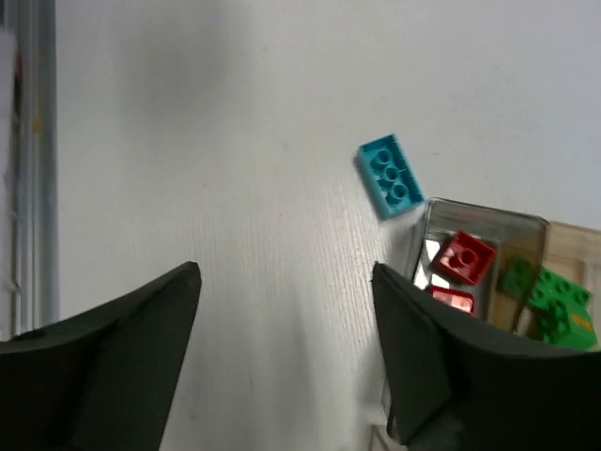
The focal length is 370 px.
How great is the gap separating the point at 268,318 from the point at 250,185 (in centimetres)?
11.6

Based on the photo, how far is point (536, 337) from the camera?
28.5cm

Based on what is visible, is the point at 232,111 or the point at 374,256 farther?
the point at 232,111

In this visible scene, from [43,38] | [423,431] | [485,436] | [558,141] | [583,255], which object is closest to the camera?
[485,436]

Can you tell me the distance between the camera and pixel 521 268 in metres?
0.263

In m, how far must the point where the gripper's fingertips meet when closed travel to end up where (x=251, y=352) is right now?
0.173

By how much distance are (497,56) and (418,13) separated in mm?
86

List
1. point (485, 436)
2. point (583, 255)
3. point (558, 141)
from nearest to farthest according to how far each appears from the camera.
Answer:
point (485, 436) → point (583, 255) → point (558, 141)

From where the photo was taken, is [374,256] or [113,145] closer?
[374,256]

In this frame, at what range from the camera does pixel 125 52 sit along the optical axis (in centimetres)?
35.3

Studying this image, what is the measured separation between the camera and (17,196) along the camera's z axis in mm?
330

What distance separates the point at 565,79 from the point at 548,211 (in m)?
0.130

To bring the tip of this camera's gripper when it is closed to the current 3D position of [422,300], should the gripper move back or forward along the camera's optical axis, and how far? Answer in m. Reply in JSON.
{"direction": "back", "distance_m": 0.045}

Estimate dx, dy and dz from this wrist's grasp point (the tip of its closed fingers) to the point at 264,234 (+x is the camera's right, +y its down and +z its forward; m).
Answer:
(-0.025, -0.014, 0.167)

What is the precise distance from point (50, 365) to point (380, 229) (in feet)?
0.910

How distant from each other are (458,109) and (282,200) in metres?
0.182

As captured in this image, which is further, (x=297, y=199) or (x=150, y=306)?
(x=297, y=199)

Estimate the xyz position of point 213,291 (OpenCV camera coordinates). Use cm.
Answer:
(-7.3, 5.1, 30.8)

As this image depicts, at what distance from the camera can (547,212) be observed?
0.315m

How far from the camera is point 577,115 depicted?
0.331 metres

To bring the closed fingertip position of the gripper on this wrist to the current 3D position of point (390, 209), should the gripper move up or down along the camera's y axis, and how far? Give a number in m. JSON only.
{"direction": "up", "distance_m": 0.034}

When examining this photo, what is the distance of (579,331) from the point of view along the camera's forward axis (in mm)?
254

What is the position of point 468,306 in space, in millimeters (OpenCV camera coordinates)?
(131, 59, 286)

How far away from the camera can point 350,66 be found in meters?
0.345

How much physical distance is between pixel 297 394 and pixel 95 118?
1.002 feet

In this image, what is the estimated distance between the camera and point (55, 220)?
323 millimetres

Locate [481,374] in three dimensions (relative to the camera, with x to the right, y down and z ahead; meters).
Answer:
(0.031, 0.024, 0.062)
